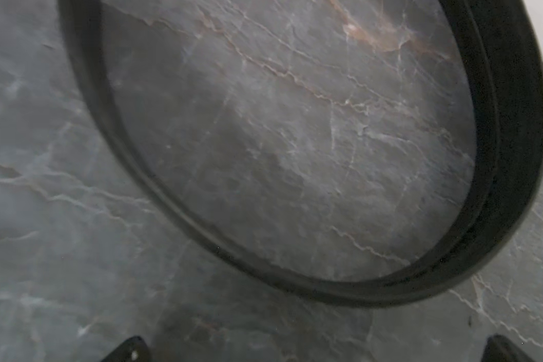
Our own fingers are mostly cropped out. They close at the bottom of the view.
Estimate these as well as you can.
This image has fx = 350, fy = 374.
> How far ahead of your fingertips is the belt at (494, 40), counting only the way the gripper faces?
0.103m.
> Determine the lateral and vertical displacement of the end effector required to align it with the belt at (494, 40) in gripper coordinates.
Right: 0.078m and up: 0.061m.
